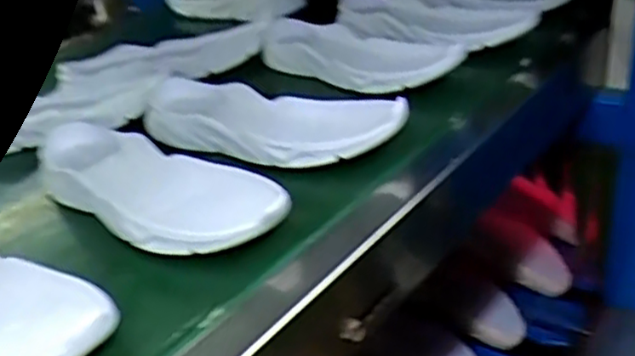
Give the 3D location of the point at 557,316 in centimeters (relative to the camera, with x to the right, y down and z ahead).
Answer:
(31.6, 18.3, 88.3)

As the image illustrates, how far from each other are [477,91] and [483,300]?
317 millimetres

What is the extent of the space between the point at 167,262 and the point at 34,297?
0.092 metres

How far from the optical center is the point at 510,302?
0.890 m

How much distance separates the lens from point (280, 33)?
78.0 cm

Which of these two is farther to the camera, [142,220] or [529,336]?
[529,336]

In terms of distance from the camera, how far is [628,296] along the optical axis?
3.033 feet

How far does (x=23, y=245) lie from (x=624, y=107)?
562mm

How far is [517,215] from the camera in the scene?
35.49 inches

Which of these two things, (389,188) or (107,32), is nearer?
(389,188)

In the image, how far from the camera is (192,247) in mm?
466

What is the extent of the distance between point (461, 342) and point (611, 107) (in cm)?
35.4

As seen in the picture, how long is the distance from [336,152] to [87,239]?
20.7cm

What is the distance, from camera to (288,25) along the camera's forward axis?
2.535 feet

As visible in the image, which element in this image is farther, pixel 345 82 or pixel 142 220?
pixel 345 82

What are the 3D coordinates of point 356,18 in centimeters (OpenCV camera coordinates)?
(4.5, -18.6, 77.8)

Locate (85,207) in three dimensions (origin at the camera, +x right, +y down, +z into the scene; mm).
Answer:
(-187, 24, 541)

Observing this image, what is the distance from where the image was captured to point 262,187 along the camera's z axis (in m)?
0.489

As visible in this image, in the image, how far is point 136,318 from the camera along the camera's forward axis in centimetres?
42.3

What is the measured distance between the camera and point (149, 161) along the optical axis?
555mm

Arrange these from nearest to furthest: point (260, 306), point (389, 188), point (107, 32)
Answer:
point (260, 306) < point (389, 188) < point (107, 32)

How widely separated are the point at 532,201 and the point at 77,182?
594 millimetres

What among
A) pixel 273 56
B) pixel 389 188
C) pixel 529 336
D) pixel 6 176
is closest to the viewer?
pixel 389 188
